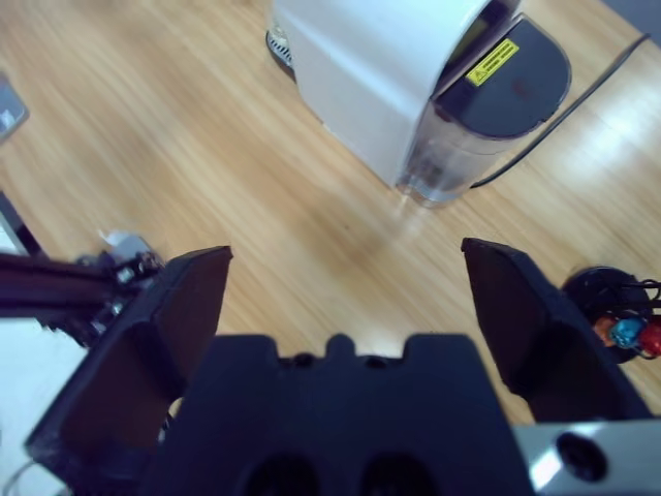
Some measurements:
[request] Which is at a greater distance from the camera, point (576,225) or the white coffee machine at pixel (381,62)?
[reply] Point (576,225).
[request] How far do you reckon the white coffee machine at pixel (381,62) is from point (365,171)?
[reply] 164 mm.
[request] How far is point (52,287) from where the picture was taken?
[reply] 264 mm.
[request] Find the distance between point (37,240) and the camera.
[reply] 396 mm.
